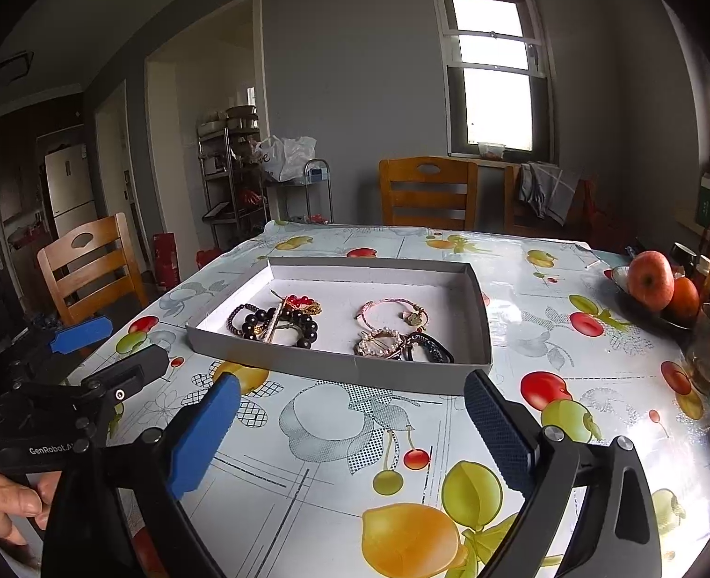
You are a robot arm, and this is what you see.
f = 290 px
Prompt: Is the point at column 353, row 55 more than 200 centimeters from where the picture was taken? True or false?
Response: false

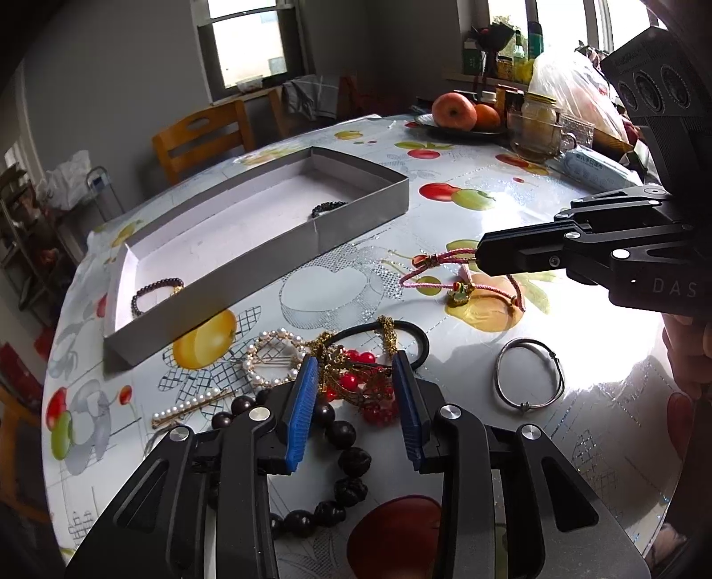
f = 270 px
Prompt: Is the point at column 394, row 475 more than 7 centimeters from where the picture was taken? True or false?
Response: true

